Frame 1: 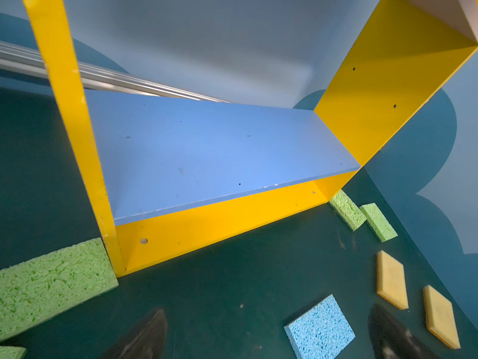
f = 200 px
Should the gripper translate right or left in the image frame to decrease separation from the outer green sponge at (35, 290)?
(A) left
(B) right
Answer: (A)
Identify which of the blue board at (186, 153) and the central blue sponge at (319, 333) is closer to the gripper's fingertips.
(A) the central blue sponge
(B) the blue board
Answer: (B)
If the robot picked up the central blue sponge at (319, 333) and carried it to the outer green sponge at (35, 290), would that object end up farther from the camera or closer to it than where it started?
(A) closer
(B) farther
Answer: (A)
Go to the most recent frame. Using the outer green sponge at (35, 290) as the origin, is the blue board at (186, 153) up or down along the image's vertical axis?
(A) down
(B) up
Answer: (B)
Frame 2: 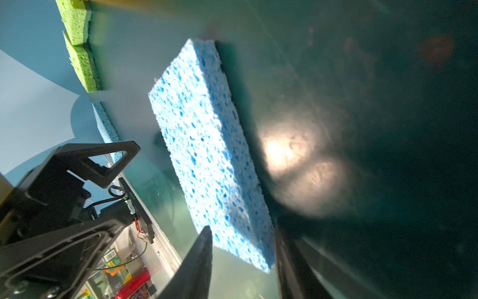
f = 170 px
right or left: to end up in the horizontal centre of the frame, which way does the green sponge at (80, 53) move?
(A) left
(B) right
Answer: (B)
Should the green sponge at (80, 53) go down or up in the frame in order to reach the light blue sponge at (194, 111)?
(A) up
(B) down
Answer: (B)
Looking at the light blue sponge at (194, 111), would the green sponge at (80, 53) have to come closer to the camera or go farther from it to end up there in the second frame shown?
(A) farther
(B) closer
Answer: (B)
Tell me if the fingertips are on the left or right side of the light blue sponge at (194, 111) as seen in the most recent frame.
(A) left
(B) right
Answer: (B)
